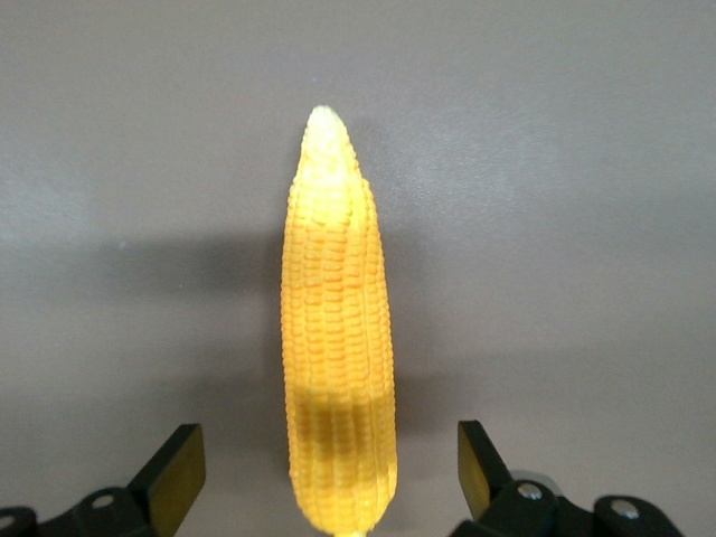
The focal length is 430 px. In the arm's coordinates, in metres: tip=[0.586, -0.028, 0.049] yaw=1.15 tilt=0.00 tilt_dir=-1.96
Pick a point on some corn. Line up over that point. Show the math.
Corn: at (333, 293)
Going straight down, the gripper lands at: (333, 418)
Error right in the picture ≈ 0.002 m
Error up in the picture ≈ 0.050 m
Picture right, in the arm's axes = (cos(yaw), sin(yaw)) = (cos(1.15), sin(1.15)) = (0.408, 0.913)
Picture up, in the arm's axes = (-sin(yaw), cos(yaw)) = (-0.913, 0.408)
Move = error right * picture right + error up * picture up = 0.002 * (0.408, 0.913) + 0.050 * (-0.913, 0.408) = (-0.045, 0.022) m
Goal = tip + move = (0.586, -0.028) + (-0.045, 0.022) = (0.541, -0.006) m
Length of the move = sqrt((-0.045)^2 + 0.022^2) = 0.050 m
Lined up already (within 0.02 m)? 0.050 >= 0.02, so no
